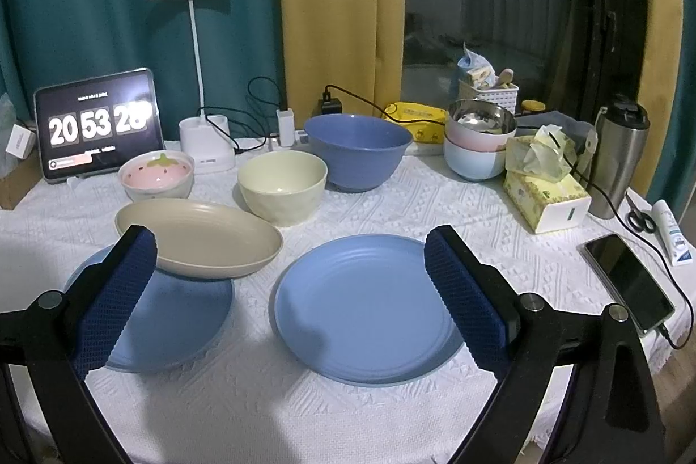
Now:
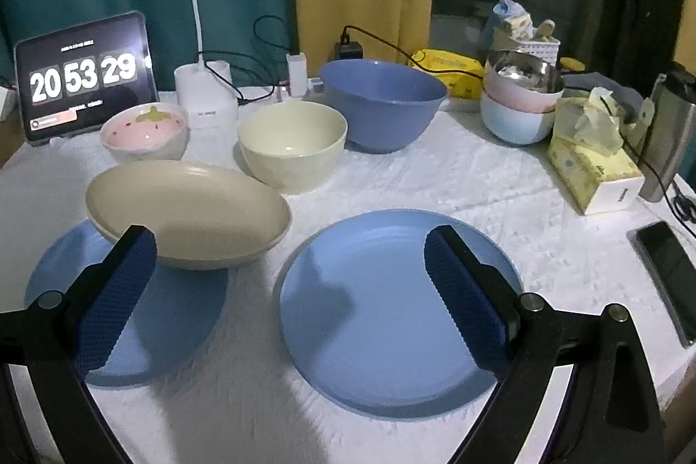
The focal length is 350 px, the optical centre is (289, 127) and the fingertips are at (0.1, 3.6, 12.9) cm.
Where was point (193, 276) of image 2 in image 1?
[202, 290]
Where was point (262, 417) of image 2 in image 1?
[263, 395]
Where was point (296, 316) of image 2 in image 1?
[289, 315]
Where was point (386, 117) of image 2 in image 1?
[361, 162]
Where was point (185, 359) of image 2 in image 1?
[196, 352]
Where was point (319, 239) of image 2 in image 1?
[307, 258]
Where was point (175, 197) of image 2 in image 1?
[185, 228]
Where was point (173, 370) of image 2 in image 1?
[186, 361]
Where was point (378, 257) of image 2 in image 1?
[356, 271]
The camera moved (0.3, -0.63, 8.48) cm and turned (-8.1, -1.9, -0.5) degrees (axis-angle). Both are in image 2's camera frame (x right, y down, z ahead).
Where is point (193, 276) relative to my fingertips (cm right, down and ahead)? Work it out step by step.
In image 1: (202, 290)
Lens distortion: too large to triangulate
Depth by eye ≈ 27.6 cm
Right of the camera ≈ -8.4 cm
Down from the camera ≈ 13.0 cm
Offset = (right, down, depth) - fingertips = (-8.4, 13.0, 27.6) - (0.1, 3.6, 12.9) = (-8.5, 9.4, 14.7) cm
Is that point where the fingertips would close? no
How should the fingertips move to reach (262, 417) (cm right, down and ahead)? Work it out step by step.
In image 1: (263, 395)
Lens distortion: too large to triangulate
Depth by eye ≈ 17.2 cm
Right of the camera ≈ -1.8 cm
Down from the camera ≈ 19.3 cm
Offset = (right, down, depth) - fingertips = (-1.8, 19.3, 17.2) - (0.1, 3.6, 12.9) = (-1.9, 15.7, 4.3) cm
Is that point where the fingertips would close? no
